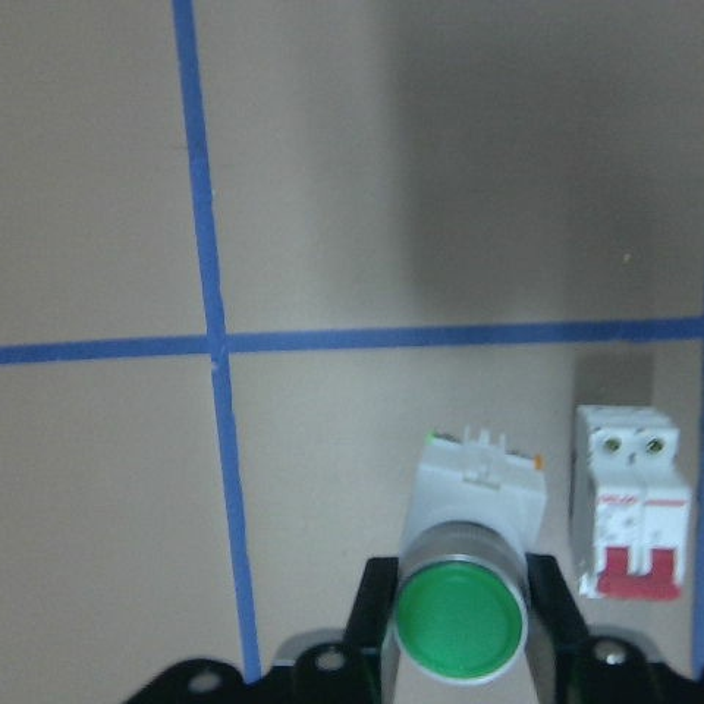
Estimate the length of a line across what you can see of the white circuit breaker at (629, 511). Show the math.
Actual size ≈ 8.6 cm
Edge pixels: (627, 598), (633, 406)
Size in the image = √((633 − 627)² + (598 − 406)²) = 192 px
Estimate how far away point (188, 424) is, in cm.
34.9
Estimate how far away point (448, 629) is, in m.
0.137
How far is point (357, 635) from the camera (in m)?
0.122
